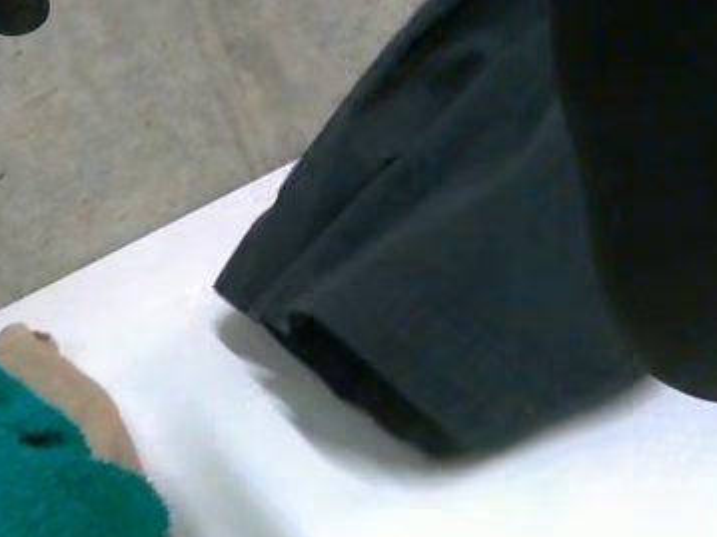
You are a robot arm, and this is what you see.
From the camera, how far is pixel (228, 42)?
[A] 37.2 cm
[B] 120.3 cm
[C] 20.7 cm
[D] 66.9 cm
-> D
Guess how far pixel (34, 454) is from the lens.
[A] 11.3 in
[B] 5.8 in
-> A
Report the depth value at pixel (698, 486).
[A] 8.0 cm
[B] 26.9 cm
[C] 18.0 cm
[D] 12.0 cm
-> B
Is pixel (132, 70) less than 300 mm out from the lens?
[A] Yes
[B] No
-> B
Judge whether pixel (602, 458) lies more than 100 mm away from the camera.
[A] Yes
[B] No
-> A
